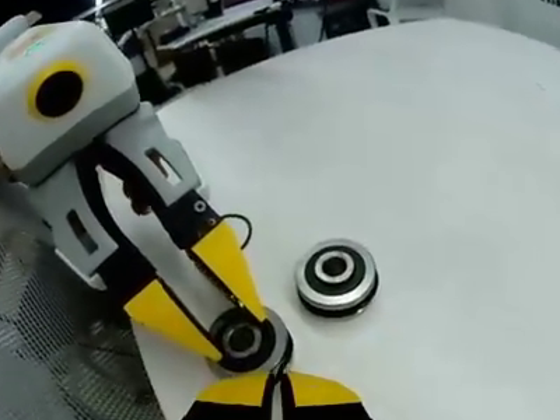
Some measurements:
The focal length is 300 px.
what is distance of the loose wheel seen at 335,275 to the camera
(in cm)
Close to 14.6 cm.
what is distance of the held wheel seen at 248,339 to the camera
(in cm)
Close to 13.1 cm.
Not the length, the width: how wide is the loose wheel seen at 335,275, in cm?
Something like 4.1 cm.
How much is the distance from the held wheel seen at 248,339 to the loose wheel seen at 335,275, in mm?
They're about 53 mm apart.
